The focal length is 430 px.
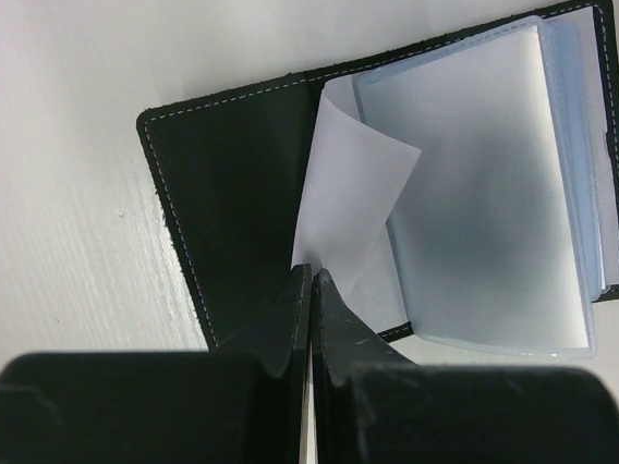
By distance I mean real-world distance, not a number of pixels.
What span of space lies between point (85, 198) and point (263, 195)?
0.079 m

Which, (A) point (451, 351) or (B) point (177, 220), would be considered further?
(A) point (451, 351)

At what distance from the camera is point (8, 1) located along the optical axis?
0.154 metres

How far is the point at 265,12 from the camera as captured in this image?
14.6 cm

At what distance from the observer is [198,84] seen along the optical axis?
0.154m

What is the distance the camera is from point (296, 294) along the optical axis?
114 millimetres

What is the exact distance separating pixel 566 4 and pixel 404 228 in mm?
88

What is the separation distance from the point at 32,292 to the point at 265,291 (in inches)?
4.41

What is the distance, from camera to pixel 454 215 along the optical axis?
0.433 ft

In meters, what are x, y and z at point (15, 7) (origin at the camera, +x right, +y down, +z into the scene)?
(-0.109, -0.083, 0.154)

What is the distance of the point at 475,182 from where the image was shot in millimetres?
125

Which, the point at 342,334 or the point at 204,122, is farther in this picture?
the point at 204,122

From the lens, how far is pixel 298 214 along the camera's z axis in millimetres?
145

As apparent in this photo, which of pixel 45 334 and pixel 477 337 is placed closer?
pixel 477 337

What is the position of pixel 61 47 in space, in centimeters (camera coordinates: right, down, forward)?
(-9.3, -6.9, 15.6)

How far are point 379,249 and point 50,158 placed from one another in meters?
0.134

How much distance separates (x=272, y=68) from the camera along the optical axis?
0.493 ft

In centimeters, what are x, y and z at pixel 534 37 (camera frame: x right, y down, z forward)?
(5.9, -5.1, 11.0)

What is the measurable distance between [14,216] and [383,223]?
15.1cm

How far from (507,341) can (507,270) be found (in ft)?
0.076

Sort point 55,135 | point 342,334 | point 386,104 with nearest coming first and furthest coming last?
point 342,334, point 386,104, point 55,135

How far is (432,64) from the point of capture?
0.125m

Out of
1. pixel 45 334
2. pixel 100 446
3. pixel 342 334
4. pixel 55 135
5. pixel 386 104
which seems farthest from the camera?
pixel 45 334
